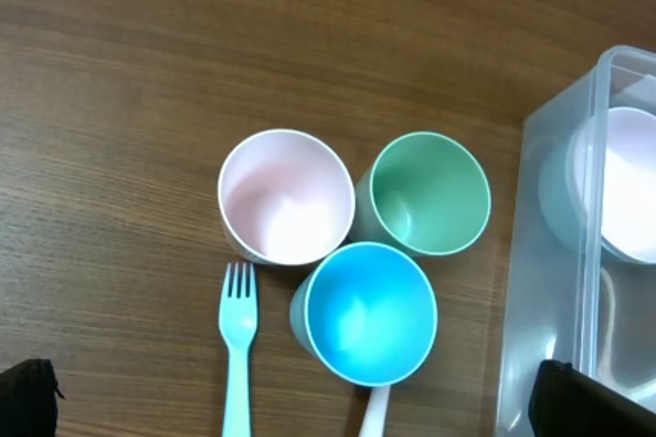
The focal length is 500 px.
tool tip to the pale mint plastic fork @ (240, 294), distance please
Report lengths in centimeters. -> 24.0 cm.
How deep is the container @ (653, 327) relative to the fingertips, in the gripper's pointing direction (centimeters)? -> 25.2 cm.
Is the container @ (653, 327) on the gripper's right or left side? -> Right.
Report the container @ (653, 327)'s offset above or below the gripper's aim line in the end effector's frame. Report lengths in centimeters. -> 19.4 cm down.
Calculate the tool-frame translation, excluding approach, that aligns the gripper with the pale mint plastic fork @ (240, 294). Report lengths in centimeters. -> 3.8 cm to the left; 12.5 cm down.
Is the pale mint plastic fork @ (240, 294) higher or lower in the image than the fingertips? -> Higher.
